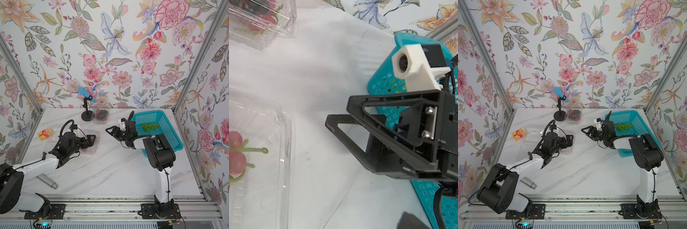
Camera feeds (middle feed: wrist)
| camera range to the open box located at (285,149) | 267 millimetres |
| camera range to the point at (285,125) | 282 millimetres |
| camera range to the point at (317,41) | 413 millimetres |
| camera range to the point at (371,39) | 584 millimetres |
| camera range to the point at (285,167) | 258 millimetres |
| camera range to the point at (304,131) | 302 millimetres |
